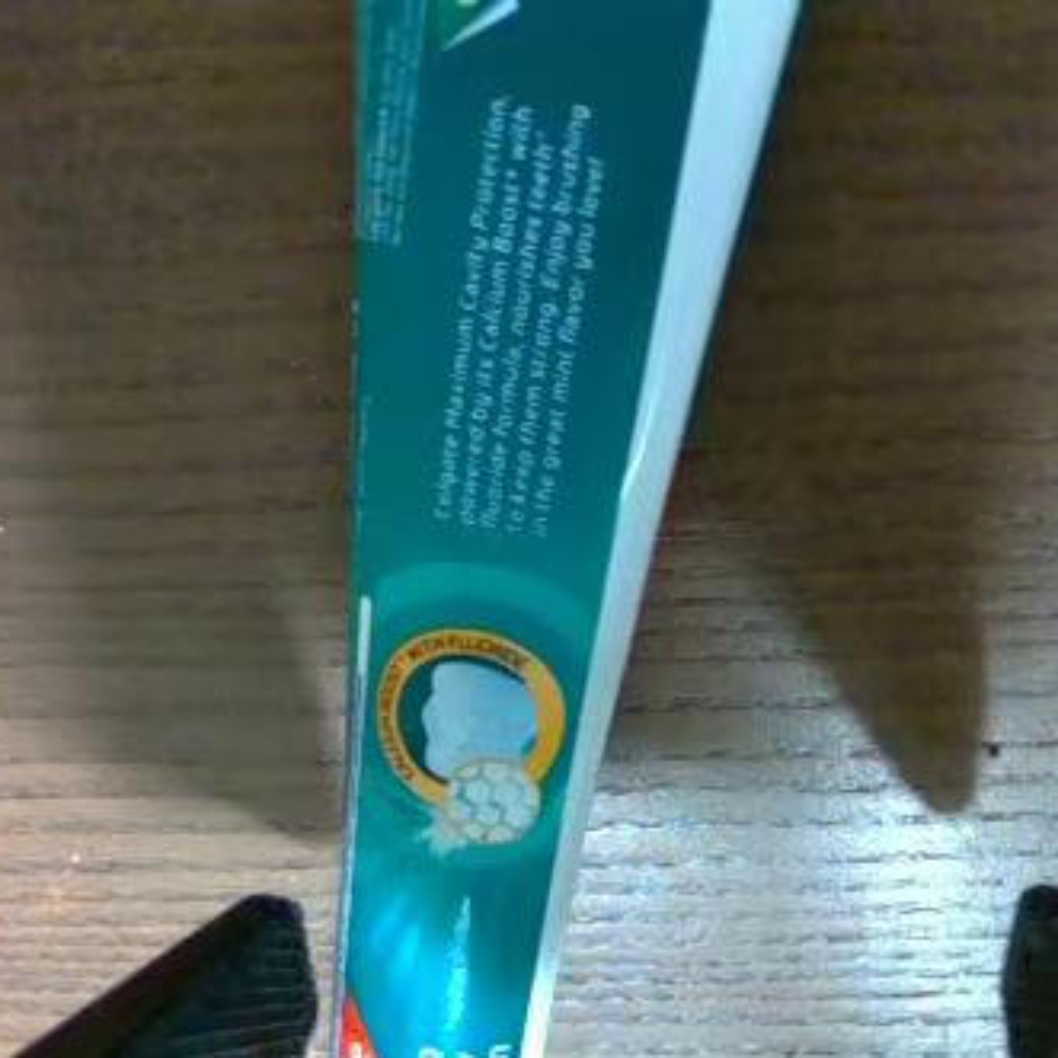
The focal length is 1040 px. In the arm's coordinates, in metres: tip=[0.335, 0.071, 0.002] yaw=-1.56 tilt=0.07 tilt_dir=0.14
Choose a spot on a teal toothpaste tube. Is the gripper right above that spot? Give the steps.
Teal toothpaste tube: pixel (564, 113)
Spot straight below the gripper: (624, 854)
Offset right in the picture ≈ -0.003 m
Offset up in the picture ≈ 0.070 m
Picture right, in the arm's axes = (cos(yaw), sin(yaw)) = (cos(-1.56), sin(-1.56)) = (0.011, -1.000)
Picture up, in the arm's axes = (-sin(yaw), cos(yaw)) = (1.000, 0.011)
Move = offset right · picture right + offset up · picture up = -0.003 · (0.011, -1.000) + 0.070 · (1.000, 0.011) = (0.070, 0.004) m
Goal = tip + move = (0.335, 0.071) + (0.070, 0.004) = (0.405, 0.075) m
Distance to move = √(0.070² + 0.004²) = 0.070 m
Lined up (within 0.02 m)? 0.070 ≥ 0.02, so no
